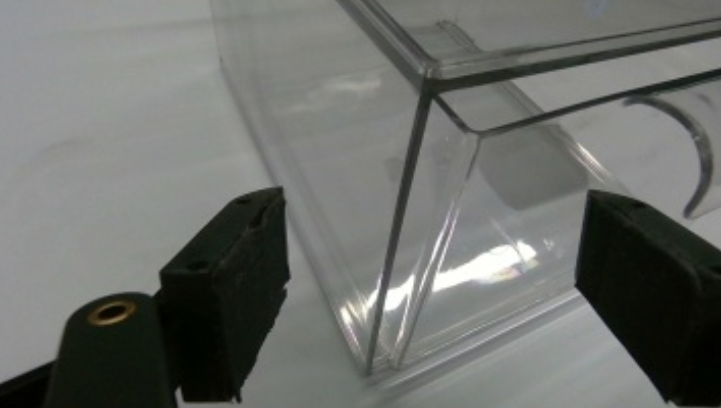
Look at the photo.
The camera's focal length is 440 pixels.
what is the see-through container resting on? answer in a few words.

a white surface

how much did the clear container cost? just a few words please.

can't tell from the photo

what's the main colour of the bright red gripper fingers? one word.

black

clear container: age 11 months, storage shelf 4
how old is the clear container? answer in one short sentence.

the clear container is 11 months old.

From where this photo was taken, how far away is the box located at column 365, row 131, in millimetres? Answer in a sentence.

The photo places the box located at column 365, row 131 at a depth of 88 mm.

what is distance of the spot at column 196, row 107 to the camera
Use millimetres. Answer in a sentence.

The distance from the camera to the spot at column 196, row 107 comes out to 225 mm.

